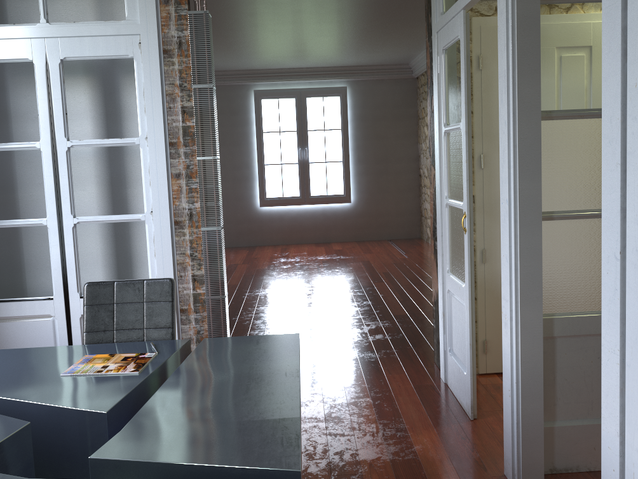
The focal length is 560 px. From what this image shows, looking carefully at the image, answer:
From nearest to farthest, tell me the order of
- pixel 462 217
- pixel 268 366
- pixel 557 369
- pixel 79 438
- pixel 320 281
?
1. pixel 79 438
2. pixel 268 366
3. pixel 557 369
4. pixel 462 217
5. pixel 320 281

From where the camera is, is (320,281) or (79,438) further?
(320,281)

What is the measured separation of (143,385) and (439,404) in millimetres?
1863

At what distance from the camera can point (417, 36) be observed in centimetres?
723

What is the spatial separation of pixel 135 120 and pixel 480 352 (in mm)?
2652

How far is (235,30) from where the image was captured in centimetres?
650

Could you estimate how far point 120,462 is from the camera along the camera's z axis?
157 centimetres

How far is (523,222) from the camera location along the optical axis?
2.32 meters

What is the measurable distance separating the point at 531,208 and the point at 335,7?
4.10 m

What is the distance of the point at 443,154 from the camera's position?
3.37m

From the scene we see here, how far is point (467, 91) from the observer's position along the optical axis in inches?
114

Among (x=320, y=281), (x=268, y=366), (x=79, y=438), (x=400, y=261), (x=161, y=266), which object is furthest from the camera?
(x=400, y=261)

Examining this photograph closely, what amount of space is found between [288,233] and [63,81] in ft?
22.5

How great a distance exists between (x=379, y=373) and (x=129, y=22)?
2.67 meters

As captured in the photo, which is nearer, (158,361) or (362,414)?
(158,361)

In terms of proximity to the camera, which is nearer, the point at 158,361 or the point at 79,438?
the point at 79,438

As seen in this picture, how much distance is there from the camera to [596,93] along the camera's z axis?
93.2 inches

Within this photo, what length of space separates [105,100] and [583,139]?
2.70 metres

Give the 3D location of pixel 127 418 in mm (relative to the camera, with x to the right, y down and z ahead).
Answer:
(-671, 626, 2009)

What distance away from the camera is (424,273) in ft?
22.8

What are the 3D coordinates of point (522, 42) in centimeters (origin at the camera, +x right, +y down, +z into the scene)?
(82, -79, 222)

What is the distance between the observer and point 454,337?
340cm

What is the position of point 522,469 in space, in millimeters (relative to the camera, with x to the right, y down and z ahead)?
(875, 986, 2469)
